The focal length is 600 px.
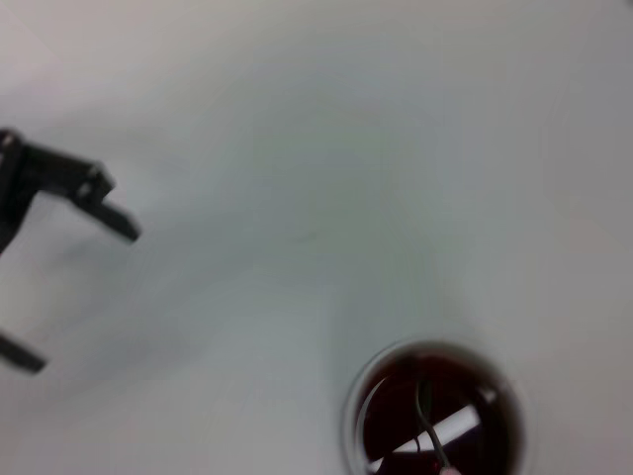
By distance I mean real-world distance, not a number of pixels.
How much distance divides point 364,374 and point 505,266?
10.7 centimetres

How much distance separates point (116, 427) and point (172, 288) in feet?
0.29

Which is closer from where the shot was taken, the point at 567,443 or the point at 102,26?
the point at 567,443

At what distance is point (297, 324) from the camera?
36.5 centimetres

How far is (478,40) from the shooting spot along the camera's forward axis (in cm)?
42.3

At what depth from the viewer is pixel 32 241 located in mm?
404

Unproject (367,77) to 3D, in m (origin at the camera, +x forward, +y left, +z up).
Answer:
(0.422, -0.031, 0.113)

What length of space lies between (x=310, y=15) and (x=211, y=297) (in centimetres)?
22.3

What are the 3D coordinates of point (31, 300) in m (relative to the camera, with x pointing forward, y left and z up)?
(0.389, 0.188, -0.040)

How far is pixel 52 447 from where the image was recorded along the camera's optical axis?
35.3cm

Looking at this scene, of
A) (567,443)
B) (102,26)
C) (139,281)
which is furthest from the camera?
(102,26)

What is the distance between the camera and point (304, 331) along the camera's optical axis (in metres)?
0.36

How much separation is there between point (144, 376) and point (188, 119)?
180 mm

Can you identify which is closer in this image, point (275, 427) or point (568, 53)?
point (275, 427)

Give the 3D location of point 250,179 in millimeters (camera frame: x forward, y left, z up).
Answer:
(404, 49, 40)

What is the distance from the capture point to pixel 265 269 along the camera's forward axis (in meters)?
0.38

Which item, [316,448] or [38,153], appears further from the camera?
[316,448]

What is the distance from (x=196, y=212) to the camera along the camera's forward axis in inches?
15.72

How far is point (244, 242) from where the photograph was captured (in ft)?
1.27

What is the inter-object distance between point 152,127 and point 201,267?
115mm

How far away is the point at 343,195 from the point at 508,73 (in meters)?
0.14

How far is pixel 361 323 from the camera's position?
0.36 m

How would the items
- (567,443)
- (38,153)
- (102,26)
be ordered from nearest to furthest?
(38,153) < (567,443) < (102,26)
